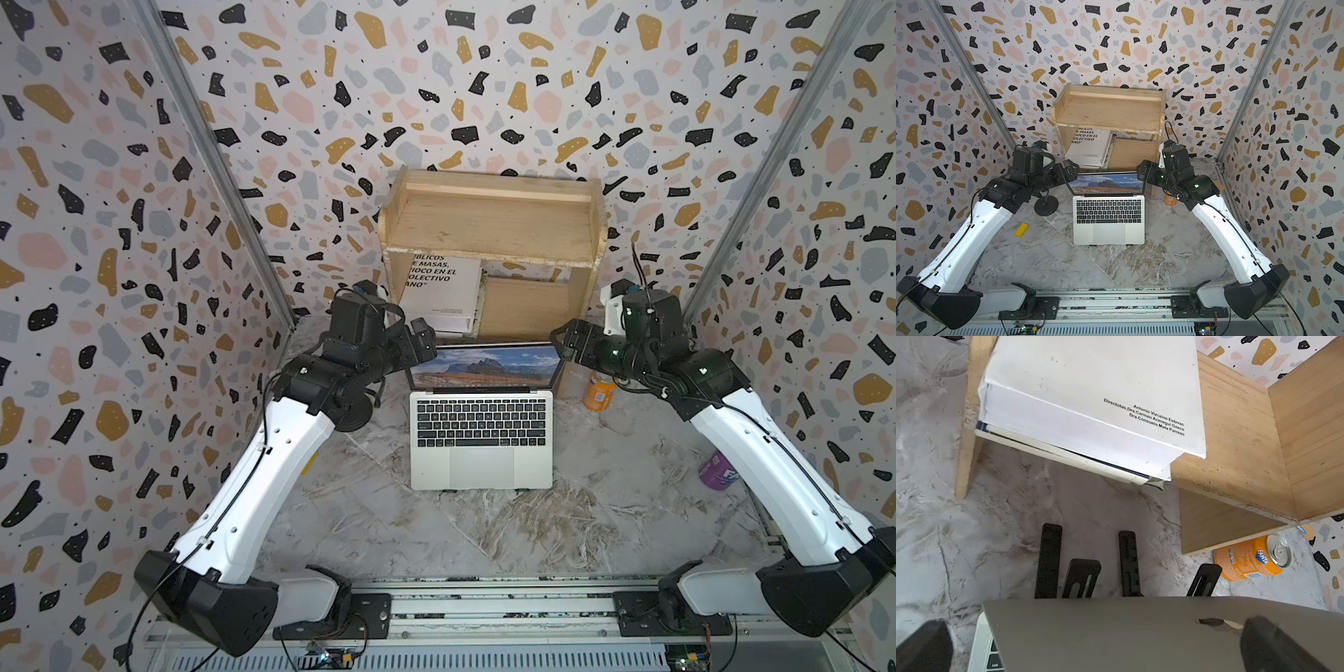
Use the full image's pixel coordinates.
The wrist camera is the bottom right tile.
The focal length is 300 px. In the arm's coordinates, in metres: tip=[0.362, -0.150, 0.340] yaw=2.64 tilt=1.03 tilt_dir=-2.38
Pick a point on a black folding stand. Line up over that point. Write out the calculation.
Black folding stand: at (1082, 566)
Where the gripper would land: (979, 636)
Error right in the picture ≈ 0.059 m
Error up in the picture ≈ 0.051 m
Picture right, in the arm's axes = (cos(yaw), sin(yaw)) = (cos(2.64), sin(2.64)) = (-0.877, 0.481)
Picture up, in the arm's axes = (-sin(yaw), cos(yaw)) = (-0.481, -0.877)
Move = error right · picture right + error up · picture up = 0.059 · (-0.877, 0.481) + 0.051 · (-0.481, -0.877) = (-0.076, -0.016) m
Target = tip + move = (0.362, -0.150) + (-0.076, -0.016) = (0.286, -0.166) m
Length of the move = √((-0.076)² + (-0.016)²) = 0.078 m
Lined up before the move (within 0.02 m)? 0.078 ≥ 0.02, so no
